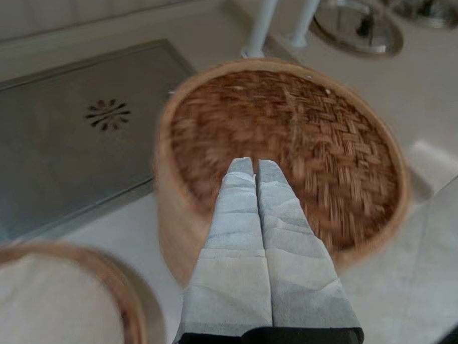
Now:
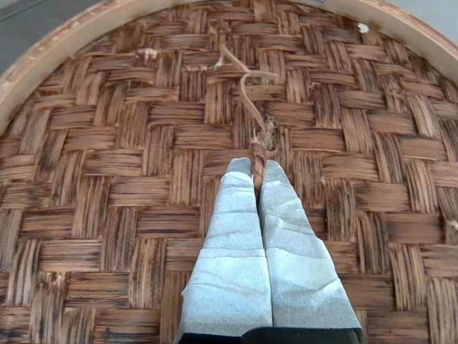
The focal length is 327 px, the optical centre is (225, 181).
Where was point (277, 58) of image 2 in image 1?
[293, 97]
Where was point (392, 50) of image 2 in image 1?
[340, 101]
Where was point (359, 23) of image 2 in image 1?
[326, 89]
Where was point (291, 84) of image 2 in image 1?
[299, 107]
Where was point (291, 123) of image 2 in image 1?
[299, 121]
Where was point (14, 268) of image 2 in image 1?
[192, 155]
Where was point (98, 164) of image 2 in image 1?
[222, 125]
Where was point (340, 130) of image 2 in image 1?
[319, 125]
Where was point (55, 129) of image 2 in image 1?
[202, 110]
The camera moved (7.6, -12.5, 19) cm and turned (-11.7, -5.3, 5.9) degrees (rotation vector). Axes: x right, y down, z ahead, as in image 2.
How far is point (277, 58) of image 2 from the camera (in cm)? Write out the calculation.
Match in image 1: (293, 97)
Lens distortion: small
With the camera's turn undone = (293, 97) rotated by (11.7, 5.3, -5.9) degrees = (319, 9)
Parallax in y = 9 - 58 = -49 px
Pixels from centre = 9 - 181 = -172 px
Depth = (focal length · move down - pixels from centre · move ahead) / parallax = (327 · (-12.5) - (-172) · 19) / (-49) = (-4087.5 - (-3268)) / (-49) = -819.5 / (-49) = 16.7 cm
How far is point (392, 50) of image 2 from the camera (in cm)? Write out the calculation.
Match in image 1: (340, 101)
Lens distortion: small
With the camera's turn undone = (340, 101) rotated by (11.7, 5.3, -5.9) degrees = (373, 6)
Parallax in y = 6 - 50 = -44 px
Pixels from centre = 6 - 181 = -175 px
Depth = (focal length · move down - pixels from centre · move ahead) / parallax = (327 · (-12.5) - (-175) · 19) / (-44) = (-4087.5 - (-3325)) / (-44) = -762.5 / (-44) = 17.3 cm
